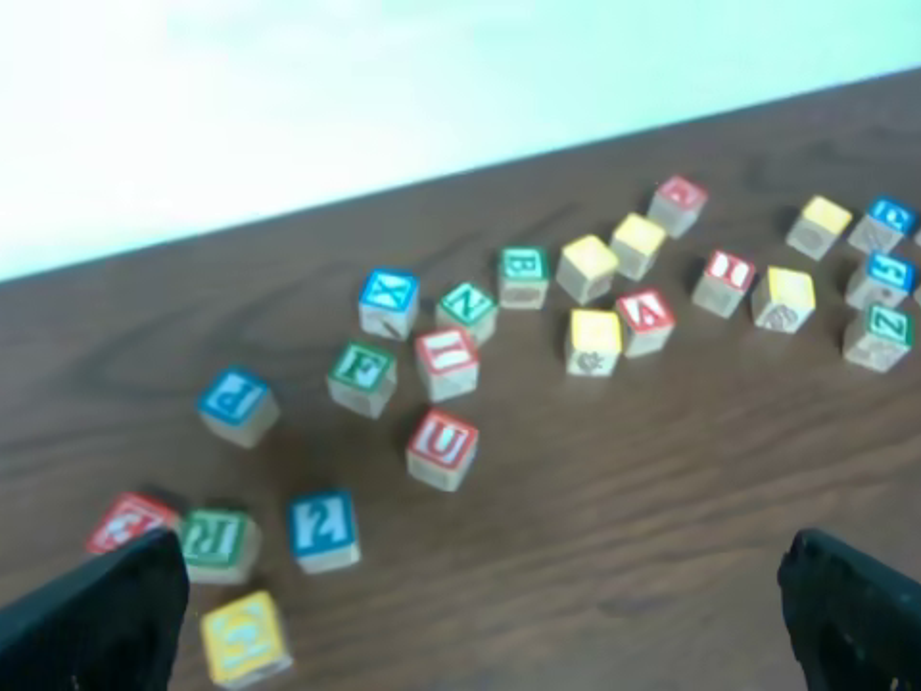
- If you guide a person facing the camera toward the yellow block located at (240, 634) by clock directions, with 12 straight ahead, is it closer to 3 o'clock or 9 o'clock?
- 3 o'clock
- Looking from the bottom of the picture upward, is the red-edged block located at (732, 269) seen earlier than the yellow block located at (240, 634)?
- no
- Rotate the picture 270 degrees clockwise. Does the yellow block located at (240, 634) end up above or below the red-edged block located at (732, 269)?
- below
- Say someone nudges the red-edged block located at (732, 269) straight toward the middle of the picture. Would it slide left or right?
- left
